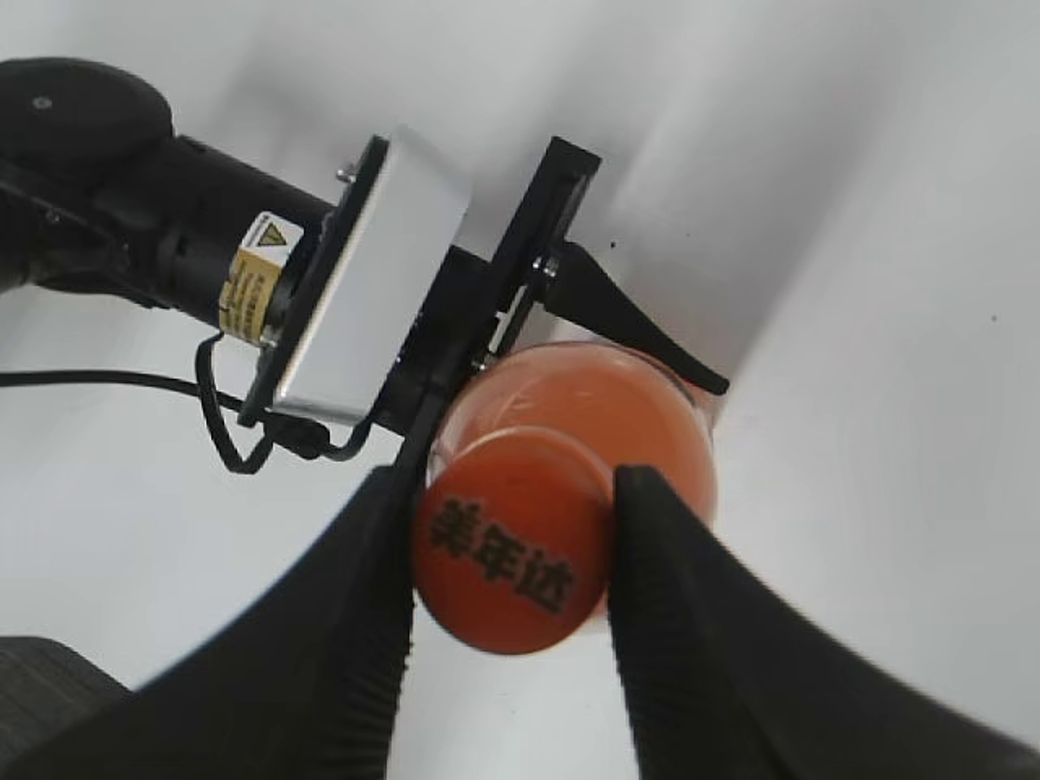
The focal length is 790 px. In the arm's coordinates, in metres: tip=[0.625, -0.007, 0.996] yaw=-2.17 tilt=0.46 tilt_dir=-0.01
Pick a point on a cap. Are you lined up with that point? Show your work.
Cap: pixel (512, 561)
Where the gripper would land: (515, 530)
Gap right in the picture ≈ 0.003 m
Gap up in the picture ≈ -0.001 m
Picture right, in the arm's axes = (cos(yaw), sin(yaw)) = (cos(-2.17), sin(-2.17)) = (-0.564, -0.826)
Picture up, in the arm's axes = (-sin(yaw), cos(yaw)) = (0.826, -0.564)
Move = gap right · picture right + gap up · picture up = 0.003 · (-0.564, -0.826) + (-0.001) · (0.826, -0.564) = (-0.003, -0.002) m
New position = tip + move = (0.625, -0.007) + (-0.003, -0.002) = (0.622, -0.009) m
Length of the move = √((-0.003)² + (-0.002)²) = 0.004 m
Lined up (within 0.02 m)? 0.004 < 0.02, so yes
